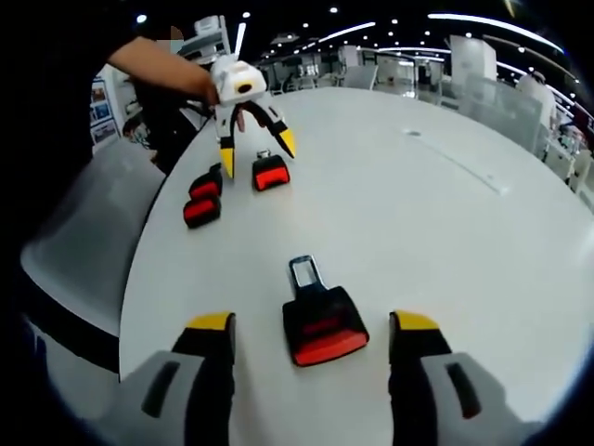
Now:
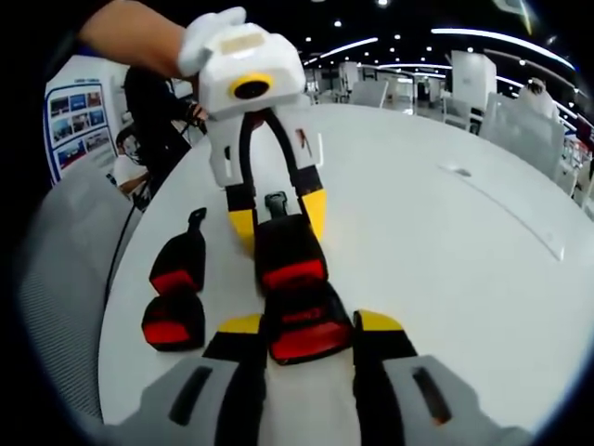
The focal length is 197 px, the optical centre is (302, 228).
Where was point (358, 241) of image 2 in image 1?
[315, 169]
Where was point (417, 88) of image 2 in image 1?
[418, 71]
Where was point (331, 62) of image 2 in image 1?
[330, 46]
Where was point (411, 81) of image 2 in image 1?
[412, 64]
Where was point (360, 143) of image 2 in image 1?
[337, 118]
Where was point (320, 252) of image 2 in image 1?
[285, 167]
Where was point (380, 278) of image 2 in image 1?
[323, 184]
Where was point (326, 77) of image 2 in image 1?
[325, 61]
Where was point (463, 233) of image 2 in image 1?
[394, 166]
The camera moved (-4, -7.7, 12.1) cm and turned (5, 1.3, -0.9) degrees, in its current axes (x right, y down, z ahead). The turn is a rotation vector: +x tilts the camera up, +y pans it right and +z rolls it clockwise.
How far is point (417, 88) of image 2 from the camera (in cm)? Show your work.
Same point in image 1: (418, 71)
Lens distortion: too large to triangulate
Depth ≈ 393.6 cm
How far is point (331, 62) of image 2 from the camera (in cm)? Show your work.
Same point in image 1: (330, 46)
Lens distortion: too large to triangulate
Depth ≈ 432.9 cm
